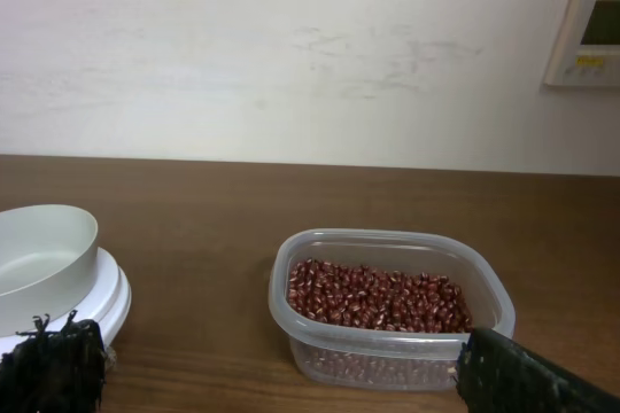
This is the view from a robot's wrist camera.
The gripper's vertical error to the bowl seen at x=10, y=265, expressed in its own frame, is 4.2 in down.
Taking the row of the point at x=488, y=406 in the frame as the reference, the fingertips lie above it.
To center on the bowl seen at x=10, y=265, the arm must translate left.
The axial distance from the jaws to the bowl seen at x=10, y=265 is 7.6 in.
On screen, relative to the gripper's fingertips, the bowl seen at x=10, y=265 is higher.
